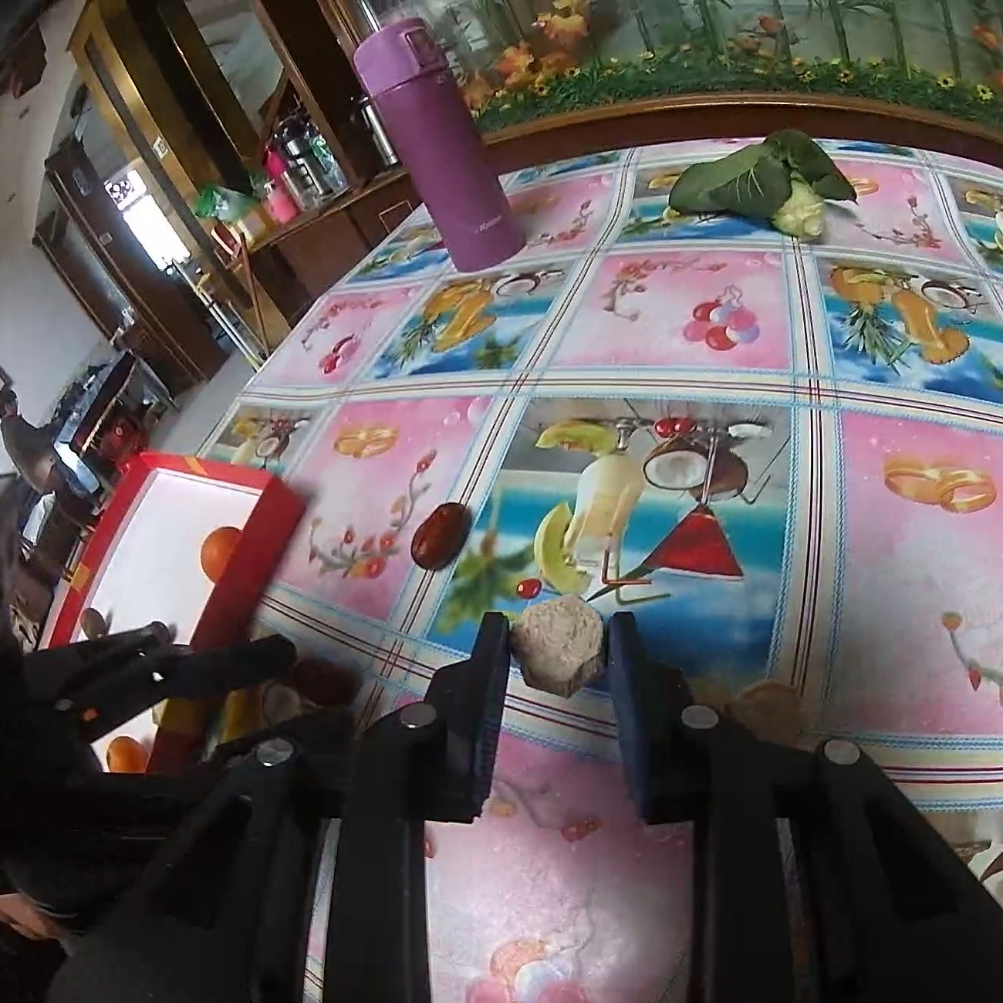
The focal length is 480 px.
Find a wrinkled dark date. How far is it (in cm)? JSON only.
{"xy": [437, 541], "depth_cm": 18.9}
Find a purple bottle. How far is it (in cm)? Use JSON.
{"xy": [454, 204], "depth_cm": 30.8}
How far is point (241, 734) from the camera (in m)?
0.17
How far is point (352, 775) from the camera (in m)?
0.06
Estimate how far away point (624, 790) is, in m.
0.12
